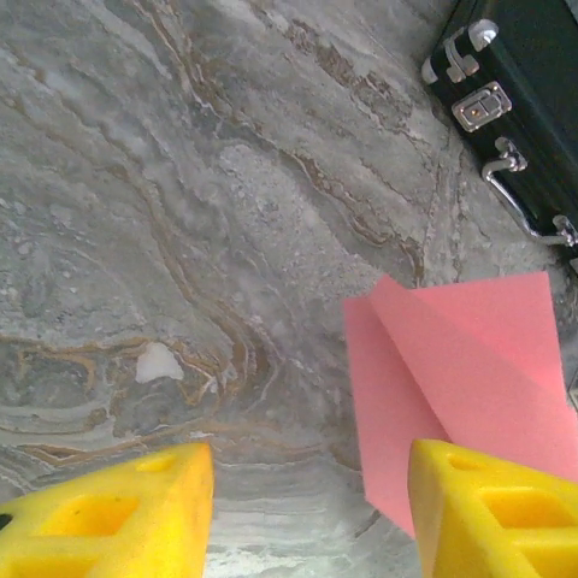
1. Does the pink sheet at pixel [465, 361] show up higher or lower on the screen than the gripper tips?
Higher.
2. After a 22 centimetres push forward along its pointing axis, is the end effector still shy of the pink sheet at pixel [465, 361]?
Nope.
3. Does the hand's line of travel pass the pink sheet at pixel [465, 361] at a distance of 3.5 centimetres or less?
Nope.
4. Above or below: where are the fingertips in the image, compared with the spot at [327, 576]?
Above.
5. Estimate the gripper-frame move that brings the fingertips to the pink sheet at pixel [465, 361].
Right: 6.8 centimetres / down: 4.4 centimetres / forward: 10.2 centimetres.
